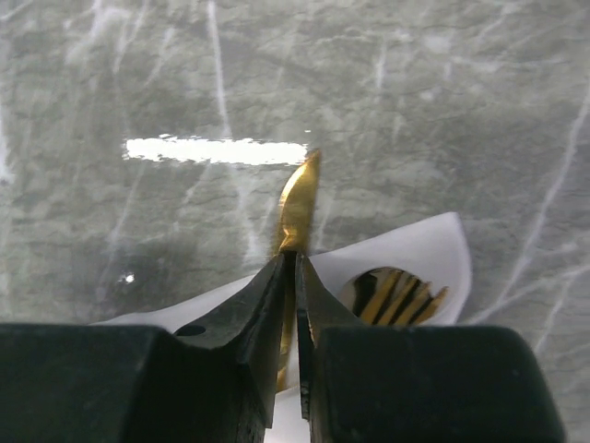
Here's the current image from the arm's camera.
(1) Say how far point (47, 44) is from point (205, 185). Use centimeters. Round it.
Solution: 9 cm.
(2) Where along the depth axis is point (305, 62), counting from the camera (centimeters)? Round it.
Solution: 14 cm.
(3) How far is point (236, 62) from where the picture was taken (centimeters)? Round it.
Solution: 15 cm.
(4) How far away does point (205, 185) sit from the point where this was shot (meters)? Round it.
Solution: 0.16 m.
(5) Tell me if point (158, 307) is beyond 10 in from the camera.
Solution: Nope.
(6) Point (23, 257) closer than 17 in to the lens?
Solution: Yep.
